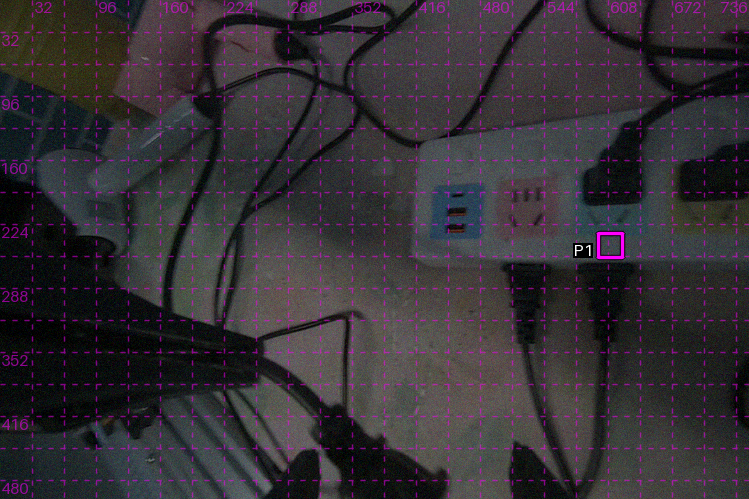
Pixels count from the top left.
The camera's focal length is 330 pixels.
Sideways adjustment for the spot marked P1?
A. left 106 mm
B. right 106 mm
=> B
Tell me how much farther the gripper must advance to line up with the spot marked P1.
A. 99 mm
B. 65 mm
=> A
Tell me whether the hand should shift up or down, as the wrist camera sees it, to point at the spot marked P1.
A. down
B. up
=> B
